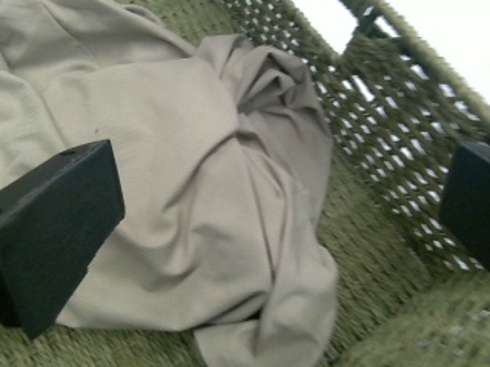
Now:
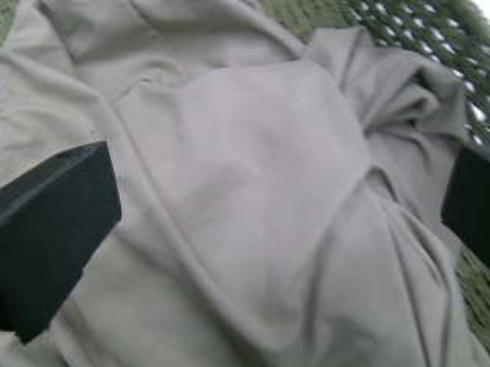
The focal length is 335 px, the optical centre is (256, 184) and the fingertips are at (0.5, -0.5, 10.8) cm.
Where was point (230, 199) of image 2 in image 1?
[125, 150]
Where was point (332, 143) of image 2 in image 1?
[206, 110]
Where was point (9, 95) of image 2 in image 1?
out of view
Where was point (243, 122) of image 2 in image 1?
[139, 98]
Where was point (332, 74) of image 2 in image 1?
[213, 66]
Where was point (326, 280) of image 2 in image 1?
[196, 201]
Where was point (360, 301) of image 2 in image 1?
[220, 213]
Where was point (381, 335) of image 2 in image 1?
[234, 234]
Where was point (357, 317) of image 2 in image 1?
[217, 223]
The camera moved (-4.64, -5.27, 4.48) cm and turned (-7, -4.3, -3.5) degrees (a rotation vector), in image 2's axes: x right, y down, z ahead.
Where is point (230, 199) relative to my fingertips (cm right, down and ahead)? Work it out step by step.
Match in image 1: (125, 150)
Lens distortion: small
Corrected for the turn = (125, 150) rotated by (7, 4.3, 3.5) degrees = (154, 102)
Shift in y = 102 - 199 = -97 px
Pixels from centre = 102 - 184 = -82 px
Depth = (focal length · move down - pixels from centre · move ahead) / shift = (335 · (-5.27) - (-82) · 4.48) / (-97) = (-1765.45 - (-367.36)) / (-97) = -1398.09 / (-97) = 14.4 cm
Right of the camera = (x - centre x) · depth / focal length = (230 - 256) · 14.4 / 335 = -1.1 cm
Down from the camera = (y - centre y) · depth / focal length = (199 - 184) · 14.4 / 335 = 0.6 cm
Offset = (right, down, depth) - fingertips = (-1.1, 0.6, 14.4) - (0.5, -0.5, 10.8) = (-1.6, 1.1, 3.6) cm
Between the fingers? no
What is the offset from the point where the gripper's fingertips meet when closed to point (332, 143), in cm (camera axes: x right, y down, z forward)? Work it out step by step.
Match in image 1: (206, 110)
Lens distortion: small
Corrected for the turn = (206, 110) rotated by (7, 4.3, 3.5) degrees = (236, 64)
Shift in x = 236 - 332 = -96 px
Pixels from centre = 236 - 256 = -20 px
Depth = (focal length · move right - pixels from centre · move ahead) / shift = (335 · (-4.64) - (-20) · 4.48) / (-96) = (-1554.4 - (-89.6)) / (-96) = -1464.8 / (-96) = 15.3 cm
Right of the camera = (x - centre x) · depth / focal length = (332 - 256) · 15.3 / 335 = 3.5 cm
Down from the camera = (y - centre y) · depth / focal length = (143 - 184) · 15.3 / 335 = -1.9 cm
Offset = (right, down, depth) - fingertips = (3.5, -1.9, 15.3) - (0.5, -0.5, 10.8) = (3.0, -1.4, 4.5) cm
Between the fingers? no
